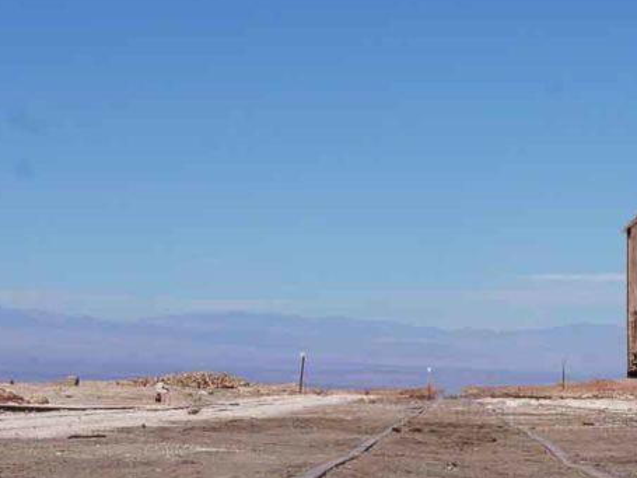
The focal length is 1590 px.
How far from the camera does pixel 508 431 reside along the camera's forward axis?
2357cm

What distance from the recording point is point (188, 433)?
68.4 ft

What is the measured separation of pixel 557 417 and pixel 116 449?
15971 millimetres

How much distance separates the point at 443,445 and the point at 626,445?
2197 mm

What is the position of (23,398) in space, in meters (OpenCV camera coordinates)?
(-7.75, 4.20, 42.56)

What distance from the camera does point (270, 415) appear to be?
2957cm

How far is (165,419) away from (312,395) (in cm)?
3062

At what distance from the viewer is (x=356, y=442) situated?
18979mm

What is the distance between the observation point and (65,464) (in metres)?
14.2

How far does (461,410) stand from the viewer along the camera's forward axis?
3818 centimetres

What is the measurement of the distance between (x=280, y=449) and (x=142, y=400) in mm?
28493

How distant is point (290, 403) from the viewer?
4319 centimetres

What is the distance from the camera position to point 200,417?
29.5 meters

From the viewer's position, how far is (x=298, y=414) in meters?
30.6

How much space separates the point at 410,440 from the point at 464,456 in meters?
3.16

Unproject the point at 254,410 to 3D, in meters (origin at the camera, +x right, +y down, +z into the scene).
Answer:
(-1.39, 3.70, 34.69)

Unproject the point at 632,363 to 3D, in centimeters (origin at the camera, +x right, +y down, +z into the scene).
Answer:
(750, 298, 3767)
